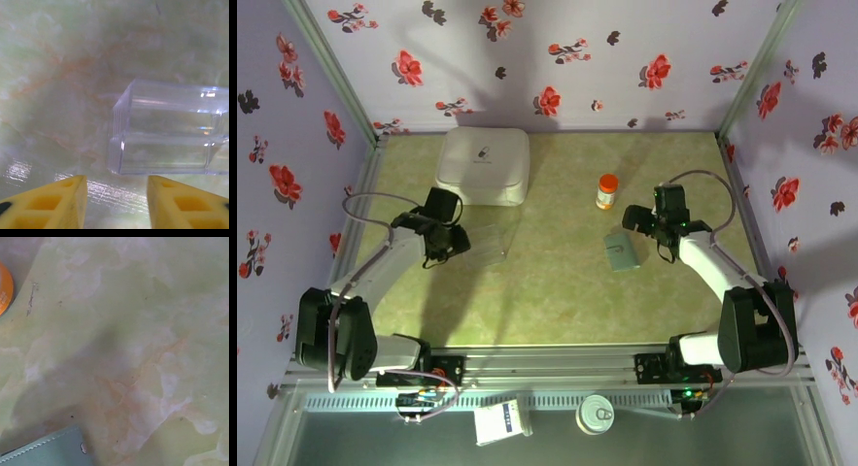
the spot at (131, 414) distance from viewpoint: 19 cm.
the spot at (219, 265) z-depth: 19 cm.
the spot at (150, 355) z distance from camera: 19 cm.
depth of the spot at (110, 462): 18 cm.
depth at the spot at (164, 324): 19 cm.
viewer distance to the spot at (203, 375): 18 cm.
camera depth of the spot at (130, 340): 19 cm.
